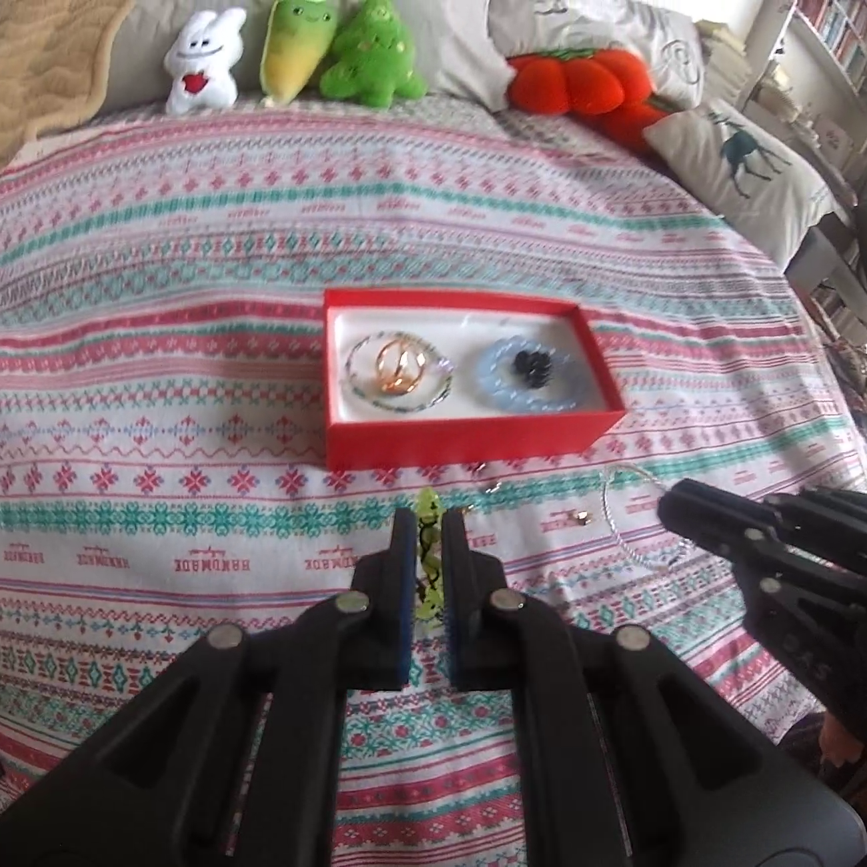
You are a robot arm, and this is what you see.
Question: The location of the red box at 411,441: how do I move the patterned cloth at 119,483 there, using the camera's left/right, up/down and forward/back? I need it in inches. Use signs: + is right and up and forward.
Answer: (6.5, 1.0, 1.4)

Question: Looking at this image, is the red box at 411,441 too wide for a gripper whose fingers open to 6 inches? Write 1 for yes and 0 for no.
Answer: 0

